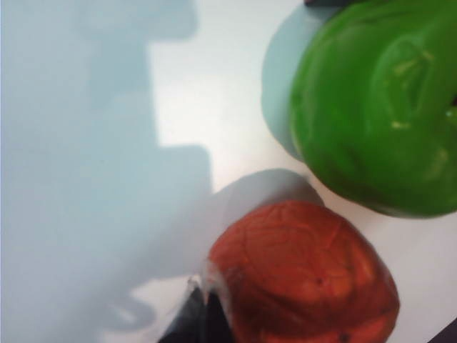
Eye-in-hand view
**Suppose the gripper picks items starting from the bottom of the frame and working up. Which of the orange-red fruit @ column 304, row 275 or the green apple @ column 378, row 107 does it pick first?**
The orange-red fruit.

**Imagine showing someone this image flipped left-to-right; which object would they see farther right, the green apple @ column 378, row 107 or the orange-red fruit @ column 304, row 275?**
The orange-red fruit.

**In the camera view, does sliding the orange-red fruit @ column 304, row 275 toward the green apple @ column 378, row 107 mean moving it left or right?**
Right.

